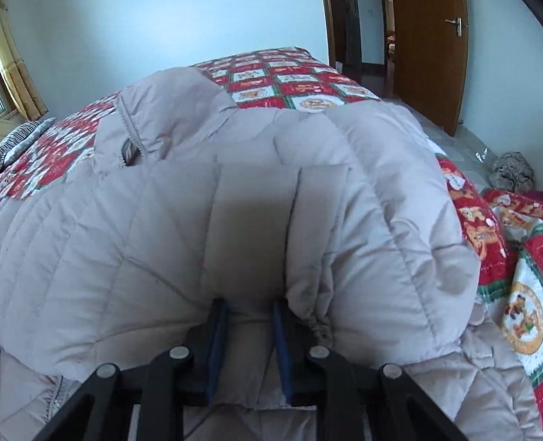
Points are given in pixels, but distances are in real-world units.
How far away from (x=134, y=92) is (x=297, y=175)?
0.527 feet

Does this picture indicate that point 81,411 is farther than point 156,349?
No

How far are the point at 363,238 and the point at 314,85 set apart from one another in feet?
1.248

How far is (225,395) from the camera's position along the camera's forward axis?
80 mm

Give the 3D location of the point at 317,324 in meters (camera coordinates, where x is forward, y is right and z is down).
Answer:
(0.095, 0.020, 0.043)

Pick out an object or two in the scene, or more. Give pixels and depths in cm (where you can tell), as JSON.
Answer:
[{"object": "coat", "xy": [177, 232], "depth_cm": 12.9}, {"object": "brown door", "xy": [431, 45]}]

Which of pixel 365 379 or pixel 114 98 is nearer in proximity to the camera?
pixel 365 379

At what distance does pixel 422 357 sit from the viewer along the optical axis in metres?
0.074

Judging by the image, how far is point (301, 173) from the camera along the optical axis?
133mm

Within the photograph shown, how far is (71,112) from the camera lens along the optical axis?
1.539 metres

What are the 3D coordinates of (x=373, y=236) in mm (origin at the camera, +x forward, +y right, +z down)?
(112, 50, 7)

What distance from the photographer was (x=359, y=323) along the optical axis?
9.1cm

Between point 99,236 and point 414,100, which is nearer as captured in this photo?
point 99,236

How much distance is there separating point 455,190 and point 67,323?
0.319 meters

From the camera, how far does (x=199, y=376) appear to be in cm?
6.0

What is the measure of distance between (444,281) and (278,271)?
0.272 feet

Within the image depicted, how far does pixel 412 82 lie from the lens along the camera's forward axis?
179.0 cm

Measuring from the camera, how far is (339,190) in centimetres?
12.1
